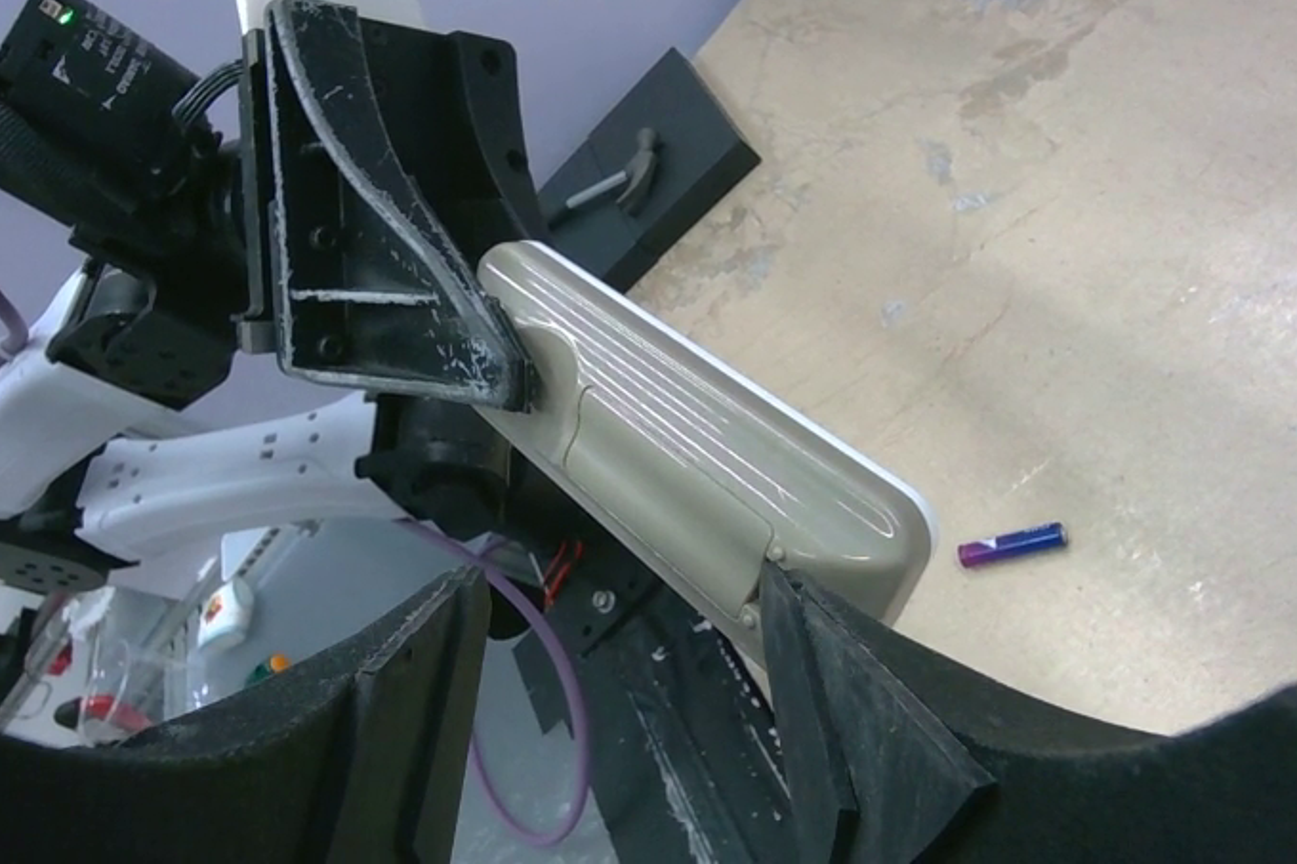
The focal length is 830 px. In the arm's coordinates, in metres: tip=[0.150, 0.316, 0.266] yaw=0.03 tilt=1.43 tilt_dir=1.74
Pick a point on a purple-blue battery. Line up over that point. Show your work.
Purple-blue battery: at (1044, 538)
Going straight down, the gripper lands at: (704, 597)
Error right in the picture ~ 0.009 m
Error up in the picture ~ 0.081 m
Picture right, in the arm's axes = (cos(yaw), sin(yaw)) = (cos(0.03), sin(0.03)) = (1.000, 0.030)
Picture up, in the arm's axes = (-sin(yaw), cos(yaw)) = (-0.030, 1.000)
Move = error right * picture right + error up * picture up = 0.009 * (1.000, 0.030) + 0.081 * (-0.030, 1.000) = (0.007, 0.081) m
Goal = tip + move = (0.150, 0.316) + (0.007, 0.081) = (0.157, 0.397) m
Length of the move = sqrt(0.007**2 + 0.081**2) = 0.081 m
Lined up before moving (within 0.02 m)? 0.081 >= 0.02, so no
